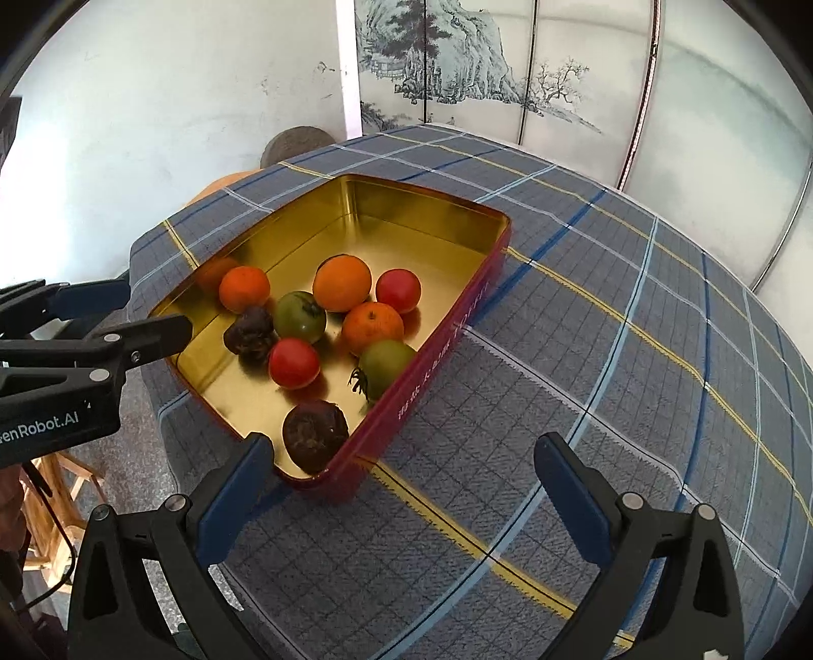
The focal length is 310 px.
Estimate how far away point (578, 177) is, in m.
0.424
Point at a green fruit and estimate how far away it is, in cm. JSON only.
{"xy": [298, 315], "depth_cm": 18.3}
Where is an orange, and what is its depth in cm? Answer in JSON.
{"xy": [343, 283], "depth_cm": 18.2}
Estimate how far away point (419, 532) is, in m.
0.136
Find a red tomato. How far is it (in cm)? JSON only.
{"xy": [292, 360], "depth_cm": 16.9}
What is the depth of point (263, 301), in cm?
21.6
